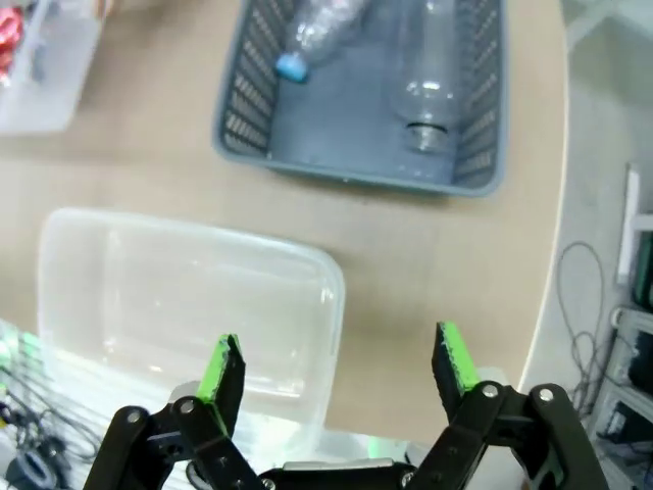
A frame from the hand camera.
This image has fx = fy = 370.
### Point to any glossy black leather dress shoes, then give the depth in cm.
I don't see any glossy black leather dress shoes in this image.

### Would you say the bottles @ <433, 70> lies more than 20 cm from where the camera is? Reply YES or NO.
YES

